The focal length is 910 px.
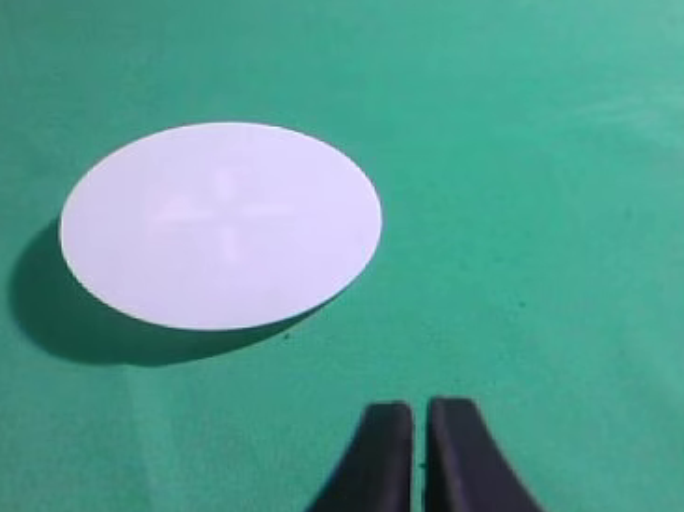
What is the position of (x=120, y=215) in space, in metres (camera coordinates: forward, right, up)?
(0.350, -0.083, 0.016)

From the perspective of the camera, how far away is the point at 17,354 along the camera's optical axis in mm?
316

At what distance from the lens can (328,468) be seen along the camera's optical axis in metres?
0.266

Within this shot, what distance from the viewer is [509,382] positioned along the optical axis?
282mm

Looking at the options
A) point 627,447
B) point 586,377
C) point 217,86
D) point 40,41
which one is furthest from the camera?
point 40,41

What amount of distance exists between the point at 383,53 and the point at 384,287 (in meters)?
0.169

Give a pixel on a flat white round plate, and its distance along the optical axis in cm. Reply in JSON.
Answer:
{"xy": [220, 222], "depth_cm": 34.9}

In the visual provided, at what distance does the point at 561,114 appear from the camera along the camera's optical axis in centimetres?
39.0

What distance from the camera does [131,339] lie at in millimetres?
316

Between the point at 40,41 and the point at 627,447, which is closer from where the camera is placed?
the point at 627,447

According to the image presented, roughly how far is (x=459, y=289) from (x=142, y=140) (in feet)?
0.490

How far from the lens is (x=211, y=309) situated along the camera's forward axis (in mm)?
313

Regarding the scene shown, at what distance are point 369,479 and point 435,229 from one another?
0.250 meters

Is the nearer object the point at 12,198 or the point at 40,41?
the point at 12,198

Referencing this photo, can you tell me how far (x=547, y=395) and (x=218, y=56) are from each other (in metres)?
0.265

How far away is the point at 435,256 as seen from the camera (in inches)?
13.01

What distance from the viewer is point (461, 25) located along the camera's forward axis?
18.15 inches

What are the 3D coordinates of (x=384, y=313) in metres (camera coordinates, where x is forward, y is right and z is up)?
(0.311, 0.015, -0.020)
